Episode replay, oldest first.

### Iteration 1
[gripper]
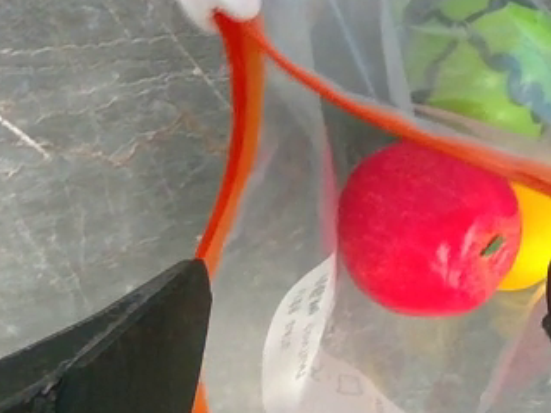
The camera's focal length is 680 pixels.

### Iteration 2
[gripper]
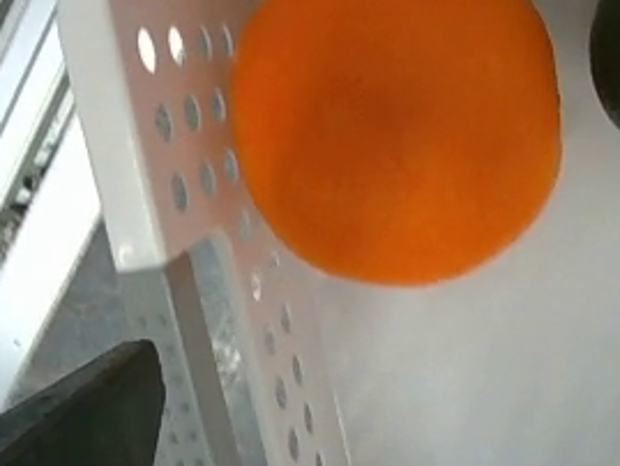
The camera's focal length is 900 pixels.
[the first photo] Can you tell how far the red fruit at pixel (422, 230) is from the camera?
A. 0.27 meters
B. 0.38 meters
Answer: A
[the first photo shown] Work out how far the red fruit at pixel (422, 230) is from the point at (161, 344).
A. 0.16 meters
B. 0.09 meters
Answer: A
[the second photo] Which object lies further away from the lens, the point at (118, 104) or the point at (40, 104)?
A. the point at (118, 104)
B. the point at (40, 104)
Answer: B
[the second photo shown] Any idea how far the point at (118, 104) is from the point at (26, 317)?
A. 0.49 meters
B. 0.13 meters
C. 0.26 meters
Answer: B
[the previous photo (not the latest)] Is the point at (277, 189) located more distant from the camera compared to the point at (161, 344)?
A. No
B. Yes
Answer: B
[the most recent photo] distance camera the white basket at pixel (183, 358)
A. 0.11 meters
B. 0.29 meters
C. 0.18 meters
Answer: C
